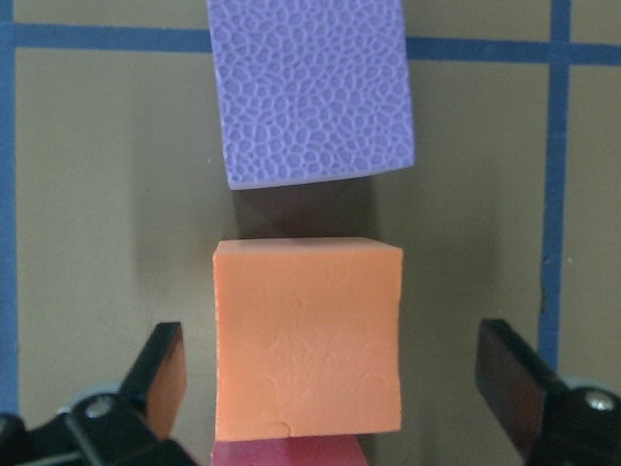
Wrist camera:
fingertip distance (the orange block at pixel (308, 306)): 1.3 cm
